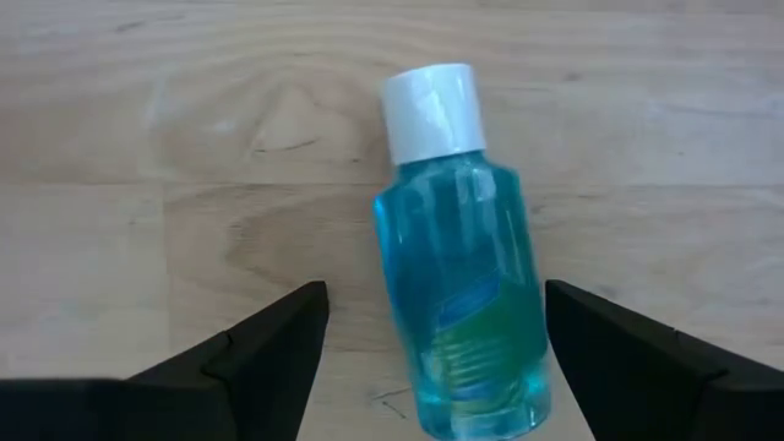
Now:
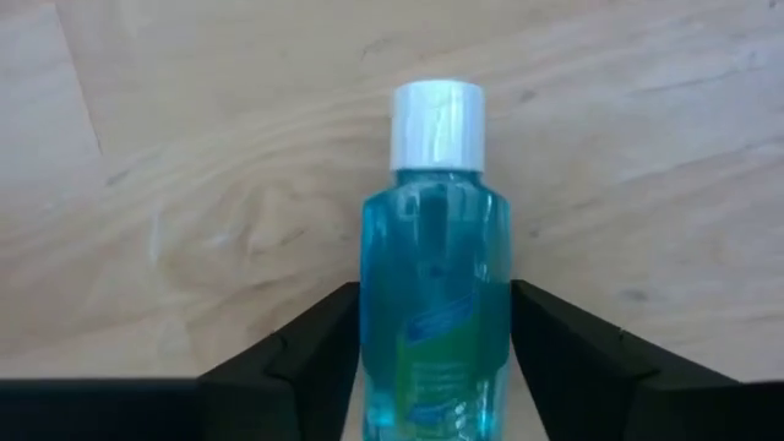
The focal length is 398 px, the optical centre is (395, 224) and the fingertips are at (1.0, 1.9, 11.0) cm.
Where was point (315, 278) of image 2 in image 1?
[314, 194]
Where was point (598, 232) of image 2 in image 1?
[598, 224]
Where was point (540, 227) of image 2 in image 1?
[544, 204]
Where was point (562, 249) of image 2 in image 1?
[562, 232]
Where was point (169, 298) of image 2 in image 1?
[154, 172]
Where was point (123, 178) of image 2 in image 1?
[135, 28]
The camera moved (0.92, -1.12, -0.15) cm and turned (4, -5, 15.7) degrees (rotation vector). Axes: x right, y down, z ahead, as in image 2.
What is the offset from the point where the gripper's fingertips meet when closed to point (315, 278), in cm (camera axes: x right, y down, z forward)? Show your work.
Same point in image 1: (314, 194)
Lens distortion: small
Corrected for the turn = (314, 194) rotated by (-4, 5, -15.7) degrees = (348, 240)
Disparity in y = 240 - 278 = -38 px
Pixels from centre = 240 - 224 = 16 px
Depth = (focal length * move down - pixels from centre * move ahead) / disparity = (398 * (-1.12) - 16 * (-0.15)) / (-38) = (-445.76 - (-2.4)) / (-38) = -443.36 / (-38) = 11.7 cm
Right of the camera = (x - centre x) * depth / focal length = (315 - 395) * 11.7 / 398 = -2.4 cm
Down from the camera = (y - centre y) * depth / focal length = (278 - 224) * 11.7 / 398 = 1.6 cm
From the fingertips = (right, down, depth) - fingertips = (-2.4, 1.6, 11.7) - (1.0, 1.9, 11.0) = (-3.4, -0.3, 0.7) cm
Between the fingers? maybe
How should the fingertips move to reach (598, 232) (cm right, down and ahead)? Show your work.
Same point in image 1: (598, 224)
Lens distortion: small
Corrected for the turn = (598, 224) rotated by (-4, 5, -15.7) degrees = (639, 190)
Disparity in y = 190 - 232 = -42 px
Pixels from centre = 190 - 224 = -34 px
Depth = (focal length * move down - pixels from centre * move ahead) / disparity = (398 * (-1.12) - (-34) * (-0.15)) / (-42) = (-445.76 - 5.1) / (-42) = -450.86 / (-42) = 10.7 cm
Right of the camera = (x - centre x) * depth / focal length = (598 - 395) * 10.7 / 398 = 5.5 cm
Down from the camera = (y - centre y) * depth / focal length = (232 - 224) * 10.7 / 398 = 0.2 cm
From the fingertips = (right, down, depth) - fingertips = (5.5, 0.2, 10.7) - (1.0, 1.9, 11.0) = (4.5, -1.7, -0.3) cm
Between the fingers? maybe
